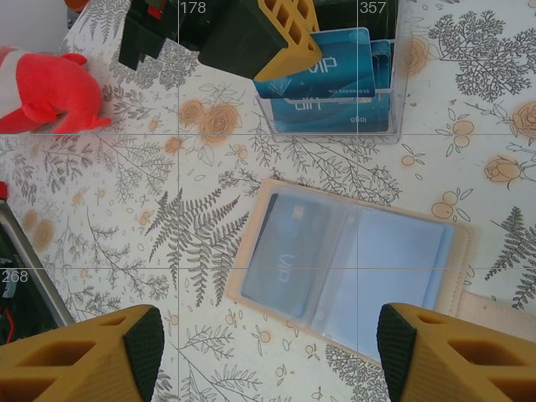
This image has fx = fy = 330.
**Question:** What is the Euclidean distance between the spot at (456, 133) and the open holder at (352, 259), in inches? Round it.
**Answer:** 5

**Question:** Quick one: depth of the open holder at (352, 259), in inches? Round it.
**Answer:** 9

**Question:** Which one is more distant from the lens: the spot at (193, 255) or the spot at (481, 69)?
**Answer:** spot at (193, 255)

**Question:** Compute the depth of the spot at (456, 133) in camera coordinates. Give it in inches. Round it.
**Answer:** 9

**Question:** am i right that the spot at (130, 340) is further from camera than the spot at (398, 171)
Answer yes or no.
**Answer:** No

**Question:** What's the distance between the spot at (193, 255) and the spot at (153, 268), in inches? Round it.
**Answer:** 2

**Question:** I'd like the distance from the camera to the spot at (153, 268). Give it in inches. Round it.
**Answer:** 12

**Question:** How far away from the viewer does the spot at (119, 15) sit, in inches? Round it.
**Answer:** 18

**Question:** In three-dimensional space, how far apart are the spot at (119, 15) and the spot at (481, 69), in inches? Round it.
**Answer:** 18

